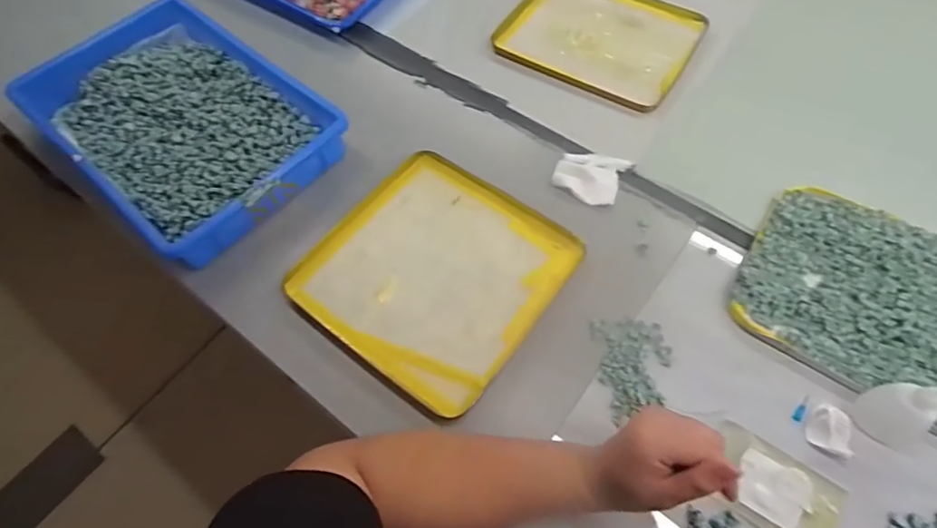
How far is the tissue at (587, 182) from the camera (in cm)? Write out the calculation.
Edge pixels: (555, 167), (632, 166)
Real size ≈ 9.1 cm
Size in pixels = √((632 - 555)² + (167 - 166)²) = 77 px
Focal length ≈ 540 px
Distance from the camera = focal length · real size / size in pixels = 540 · 9.1 / 77 = 63.8 cm
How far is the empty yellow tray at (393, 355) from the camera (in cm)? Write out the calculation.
Edge pixels: (499, 188), (365, 362)
Real size ≈ 23.6 cm
Size in pixels = √((499 - 365)² + (362 - 188)²) = 220 px
Distance from the camera = focal length · real size / size in pixels = 540 · 23.6 / 220 = 57.9 cm
